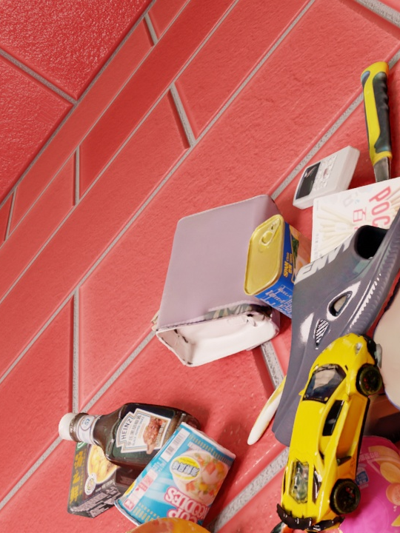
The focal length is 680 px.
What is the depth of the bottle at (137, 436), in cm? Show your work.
Edge pixels: (58, 428), (199, 428)
Real size parallel to the image plane ≈ 17.6 cm
Size in the image = 199 − 58 = 141 px
Depth = focal length × real size ÷ size in the image = 680 × 17.6 ÷ 141 = 84.9 cm
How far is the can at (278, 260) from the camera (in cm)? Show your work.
Edge pixels: (281, 215), (259, 299)
Real size parallel to the image plane ≈ 10.0 cm
Size in the image = √((281 − 259)² + (299 − 215)²) = 87 px
Depth = focal length × real size ÷ size in the image = 680 × 10.0 ÷ 87 = 78.2 cm
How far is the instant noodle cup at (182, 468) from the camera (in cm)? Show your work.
Edge pixels: (208, 437), (134, 524)
Real size parallel to the image plane ≈ 12.4 cm
Size in the image = √((208 − 134)² + (524 − 437)²) = 114 px
Depth = focal length × real size ÷ size in the image = 680 × 12.4 ÷ 114 = 74.0 cm
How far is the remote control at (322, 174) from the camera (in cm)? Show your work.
Edge pixels: (293, 205), (359, 151)
Real size parallel to the image plane ≈ 10.6 cm
Size in the image = √((359 − 293)² + (205 − 151)²) = 85 px
Depth = focal length × real size ÷ size in the image = 680 × 10.6 ÷ 85 = 84.8 cm
